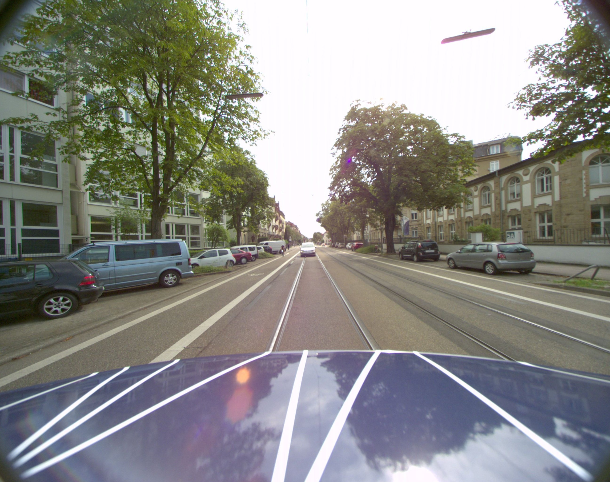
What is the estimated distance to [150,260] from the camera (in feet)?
26.8

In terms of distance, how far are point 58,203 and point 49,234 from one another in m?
1.74

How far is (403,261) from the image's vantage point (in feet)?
56.7

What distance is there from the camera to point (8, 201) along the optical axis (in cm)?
1065

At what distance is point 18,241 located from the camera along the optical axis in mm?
10894

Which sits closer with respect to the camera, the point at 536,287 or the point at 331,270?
the point at 536,287

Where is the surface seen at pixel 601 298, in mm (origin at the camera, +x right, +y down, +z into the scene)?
(7918, 1463, 5735)

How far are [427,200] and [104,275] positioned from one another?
24951 millimetres

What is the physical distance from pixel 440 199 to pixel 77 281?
66.4 ft

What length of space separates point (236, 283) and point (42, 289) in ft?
18.2

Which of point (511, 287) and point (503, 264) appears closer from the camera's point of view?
point (511, 287)

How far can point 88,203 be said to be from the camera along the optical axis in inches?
633

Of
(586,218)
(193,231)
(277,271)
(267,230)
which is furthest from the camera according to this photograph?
(267,230)

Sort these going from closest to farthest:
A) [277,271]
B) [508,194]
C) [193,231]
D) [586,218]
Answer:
[277,271]
[586,218]
[508,194]
[193,231]

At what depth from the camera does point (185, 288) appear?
889cm

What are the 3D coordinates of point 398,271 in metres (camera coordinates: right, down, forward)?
(5.00, 1.50, 11.67)

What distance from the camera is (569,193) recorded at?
15411 millimetres

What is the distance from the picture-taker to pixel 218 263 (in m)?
14.7

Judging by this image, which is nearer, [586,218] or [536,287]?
[536,287]

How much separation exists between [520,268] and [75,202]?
2764 cm

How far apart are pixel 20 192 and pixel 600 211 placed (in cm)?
3533

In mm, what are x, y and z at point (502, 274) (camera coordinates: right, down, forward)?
(9360, 1455, 10201)

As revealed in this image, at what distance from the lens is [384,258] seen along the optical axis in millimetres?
21618
